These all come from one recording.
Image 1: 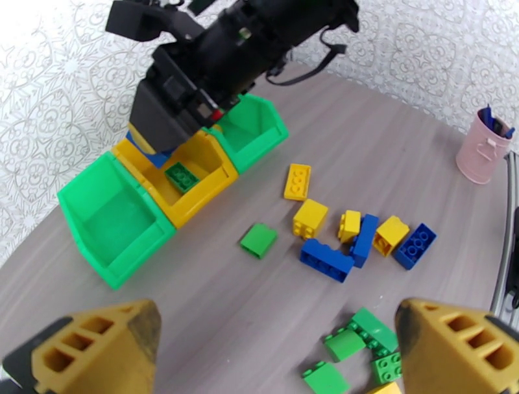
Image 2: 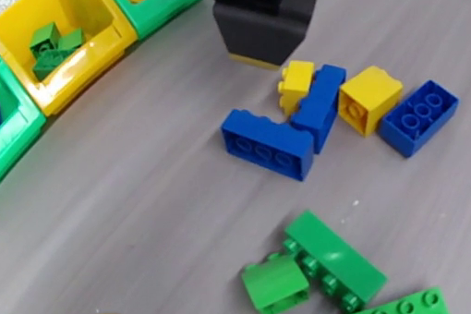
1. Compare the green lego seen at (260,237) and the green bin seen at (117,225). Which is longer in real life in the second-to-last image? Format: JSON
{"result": "green bin"}
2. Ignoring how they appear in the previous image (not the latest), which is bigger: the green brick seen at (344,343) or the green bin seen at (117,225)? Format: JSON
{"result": "green bin"}
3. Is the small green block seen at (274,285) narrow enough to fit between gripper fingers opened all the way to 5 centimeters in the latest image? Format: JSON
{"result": true}
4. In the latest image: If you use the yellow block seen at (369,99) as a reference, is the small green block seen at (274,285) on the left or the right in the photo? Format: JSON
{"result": "left"}
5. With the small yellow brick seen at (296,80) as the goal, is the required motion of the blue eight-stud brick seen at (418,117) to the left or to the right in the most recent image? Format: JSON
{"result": "left"}
